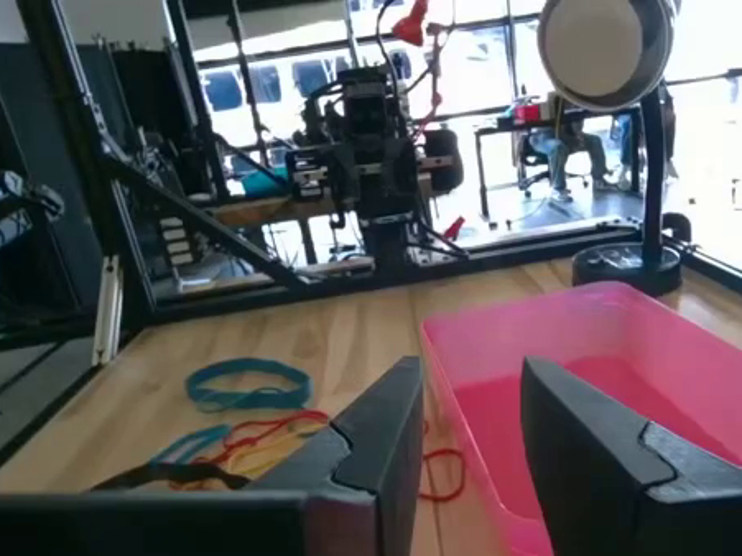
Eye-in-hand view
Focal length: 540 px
> Teleop check — nudging the hand 0.24 meters forward, would it still be short of the pink bin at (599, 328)? Return a boolean.
True
> How far does the pink bin sit to either side of the jaws? Round it.
0.14 meters to the right
